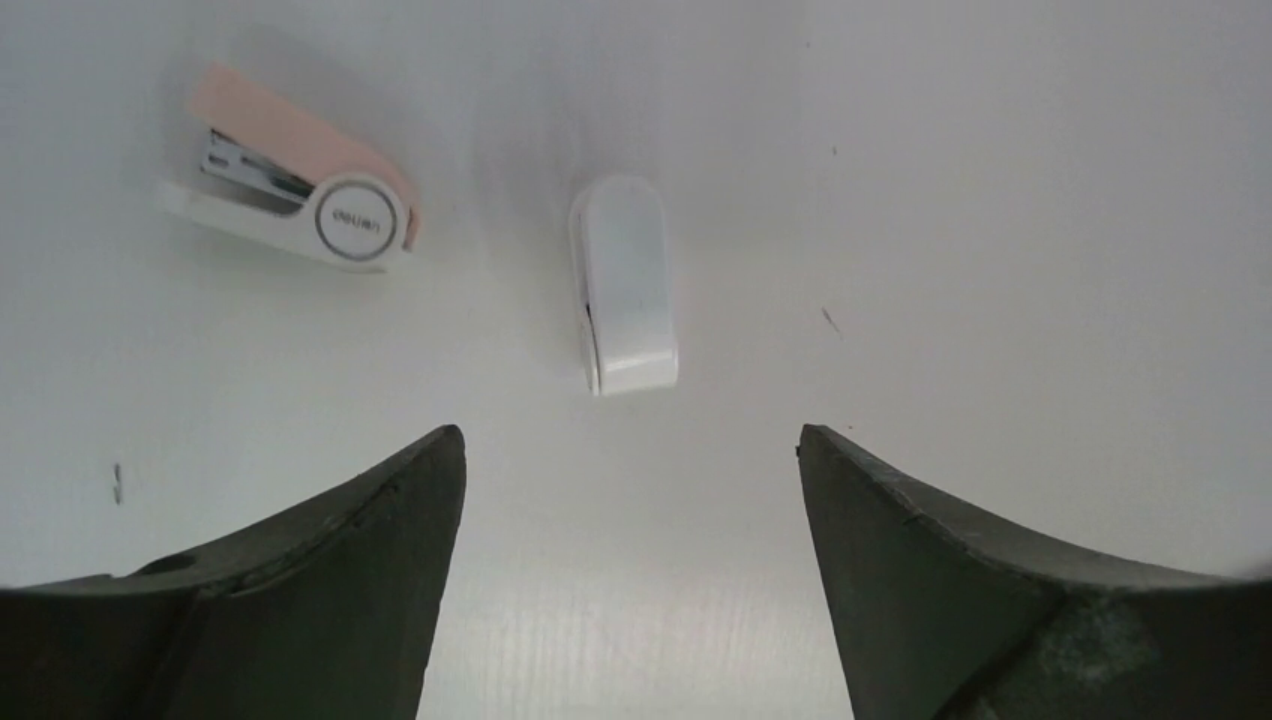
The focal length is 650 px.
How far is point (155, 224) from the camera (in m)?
0.188
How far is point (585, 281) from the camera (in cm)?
19.5
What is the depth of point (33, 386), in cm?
19.0
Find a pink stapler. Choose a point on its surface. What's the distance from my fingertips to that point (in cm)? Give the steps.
Where the fingertips would meet: at (632, 441), depth ≈ 14.9 cm
Pink stapler: at (338, 195), depth ≈ 17.2 cm
Ahead = object depth - fingertip depth = 17.2 - 14.9 = 2.3 cm
Right of the fingertips ≈ -7.9 cm
Down from the fingertips ≈ -6.3 cm
Distance = √(ahead² + right² + down²) = √(2.3² + (-7.9)² + (-6.3)²) = 10.4 cm
